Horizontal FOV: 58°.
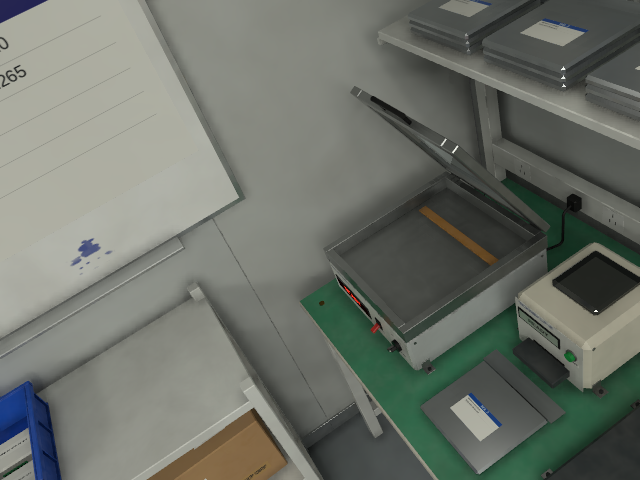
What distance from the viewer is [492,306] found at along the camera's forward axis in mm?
1401

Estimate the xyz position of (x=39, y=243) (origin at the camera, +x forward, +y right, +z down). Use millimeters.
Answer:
(1314, -637, 8)

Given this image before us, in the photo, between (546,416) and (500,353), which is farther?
(500,353)

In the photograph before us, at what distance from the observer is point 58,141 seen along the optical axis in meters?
1.223

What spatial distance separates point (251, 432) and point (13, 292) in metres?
0.658

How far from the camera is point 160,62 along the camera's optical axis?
1.242 m

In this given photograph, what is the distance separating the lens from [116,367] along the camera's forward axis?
149.2 cm

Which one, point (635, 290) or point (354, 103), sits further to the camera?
point (354, 103)

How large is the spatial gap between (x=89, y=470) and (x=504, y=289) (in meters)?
1.039

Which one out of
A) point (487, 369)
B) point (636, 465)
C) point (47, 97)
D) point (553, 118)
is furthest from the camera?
point (553, 118)

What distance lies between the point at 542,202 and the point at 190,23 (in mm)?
1071

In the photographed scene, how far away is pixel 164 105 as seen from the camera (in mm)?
1292

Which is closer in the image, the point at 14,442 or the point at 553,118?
the point at 14,442

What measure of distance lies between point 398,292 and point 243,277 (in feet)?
1.576

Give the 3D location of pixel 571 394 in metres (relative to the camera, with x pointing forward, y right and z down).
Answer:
(1.239, 0.538, 0.331)

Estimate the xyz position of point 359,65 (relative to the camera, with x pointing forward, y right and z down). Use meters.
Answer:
(1.500, 0.102, -0.452)

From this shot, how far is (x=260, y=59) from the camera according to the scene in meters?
1.364

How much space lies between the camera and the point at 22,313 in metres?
1.379

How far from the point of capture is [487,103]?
1.588 metres

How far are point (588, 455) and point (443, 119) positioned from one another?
3.299 ft

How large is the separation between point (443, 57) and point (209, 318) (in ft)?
2.826

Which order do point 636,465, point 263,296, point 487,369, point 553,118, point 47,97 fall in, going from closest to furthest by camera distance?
point 636,465 → point 47,97 → point 487,369 → point 553,118 → point 263,296

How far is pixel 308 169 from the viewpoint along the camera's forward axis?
1587 millimetres
